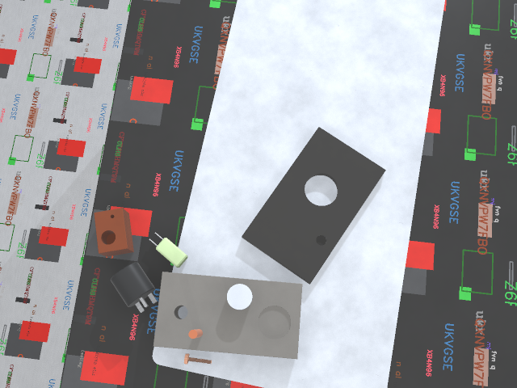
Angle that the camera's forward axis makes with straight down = 13 deg
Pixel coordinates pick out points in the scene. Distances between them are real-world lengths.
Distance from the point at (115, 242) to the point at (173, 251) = 8.3 centimetres
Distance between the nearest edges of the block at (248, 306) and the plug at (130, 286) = 0.7 centimetres
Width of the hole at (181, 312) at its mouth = 1.9 centimetres
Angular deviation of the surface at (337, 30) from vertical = 90 deg
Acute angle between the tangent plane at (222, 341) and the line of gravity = 90 deg
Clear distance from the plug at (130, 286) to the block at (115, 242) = 2.0 centimetres
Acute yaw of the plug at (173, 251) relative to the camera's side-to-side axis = 40 deg
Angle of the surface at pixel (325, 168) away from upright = 89 deg
